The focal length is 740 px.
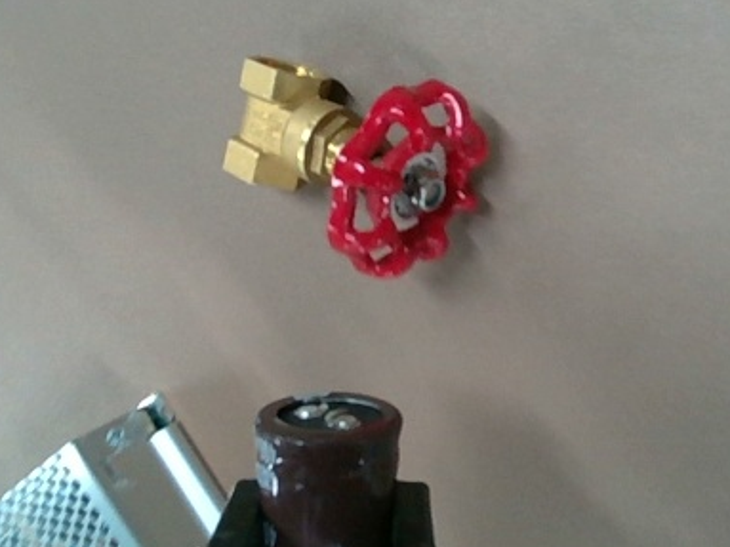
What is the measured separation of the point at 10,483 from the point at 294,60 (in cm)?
24.0

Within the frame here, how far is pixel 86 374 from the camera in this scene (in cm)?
29.7

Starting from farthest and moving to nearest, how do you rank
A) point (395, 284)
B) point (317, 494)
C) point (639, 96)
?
point (395, 284)
point (639, 96)
point (317, 494)

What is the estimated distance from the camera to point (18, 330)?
31.0 centimetres

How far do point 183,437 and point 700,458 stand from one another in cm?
17.9

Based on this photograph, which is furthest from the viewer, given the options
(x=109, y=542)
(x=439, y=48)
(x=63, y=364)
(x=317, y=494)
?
(x=63, y=364)

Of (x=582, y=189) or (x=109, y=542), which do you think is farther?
(x=109, y=542)

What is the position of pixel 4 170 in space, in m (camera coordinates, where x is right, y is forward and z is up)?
(-0.142, 0.293, 0.041)

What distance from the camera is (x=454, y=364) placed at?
224 mm

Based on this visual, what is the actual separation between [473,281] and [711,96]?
0.08 metres

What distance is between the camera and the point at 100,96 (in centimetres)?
26.3

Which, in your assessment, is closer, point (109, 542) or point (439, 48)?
point (439, 48)

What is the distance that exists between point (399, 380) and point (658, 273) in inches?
3.35

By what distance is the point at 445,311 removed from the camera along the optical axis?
0.22 metres

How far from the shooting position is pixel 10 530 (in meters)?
0.28

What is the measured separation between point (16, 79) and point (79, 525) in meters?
0.17

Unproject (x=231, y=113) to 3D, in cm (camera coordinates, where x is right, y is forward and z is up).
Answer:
(-4.3, 24.0, 5.2)

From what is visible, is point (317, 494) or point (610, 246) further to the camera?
point (610, 246)

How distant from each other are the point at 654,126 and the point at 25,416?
0.28 metres

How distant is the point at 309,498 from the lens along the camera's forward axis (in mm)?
139

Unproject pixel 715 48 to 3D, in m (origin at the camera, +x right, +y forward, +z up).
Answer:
(0.084, 0.175, 0.054)

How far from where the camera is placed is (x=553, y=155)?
0.20 meters

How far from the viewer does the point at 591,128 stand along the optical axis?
0.19 m
